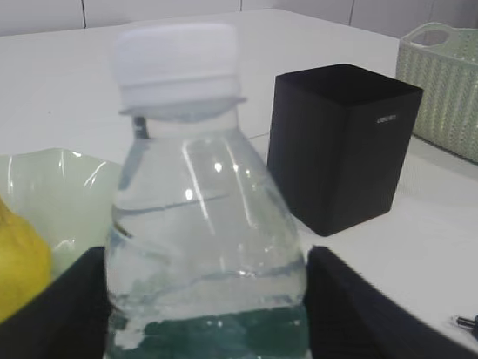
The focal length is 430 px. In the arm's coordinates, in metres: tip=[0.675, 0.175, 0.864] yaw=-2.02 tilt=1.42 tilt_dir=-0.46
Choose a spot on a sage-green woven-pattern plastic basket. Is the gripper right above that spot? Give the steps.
Sage-green woven-pattern plastic basket: at (444, 69)
Going straight down, the gripper lands: below the picture
Offset right in the picture ≈ 0.223 m
Offset up in the picture ≈ 0.304 m
Picture right, in the arm's axes = (cos(yaw), sin(yaw)) = (cos(-2.02), sin(-2.02)) = (-0.434, -0.901)
Picture up, in the arm's axes = (-sin(yaw), cos(yaw)) = (0.901, -0.434)
Move = offset right · picture right + offset up · picture up = 0.223 · (-0.434, -0.901) + 0.304 · (0.901, -0.434) = (0.177, -0.333) m
Target = tip + move = (0.675, 0.175) + (0.177, -0.333) = (0.852, -0.158) m
Distance to move = √(0.177² + (-0.333)²) = 0.377 m
Lined up (within 0.02 m)? 0.377 ≥ 0.02, so no
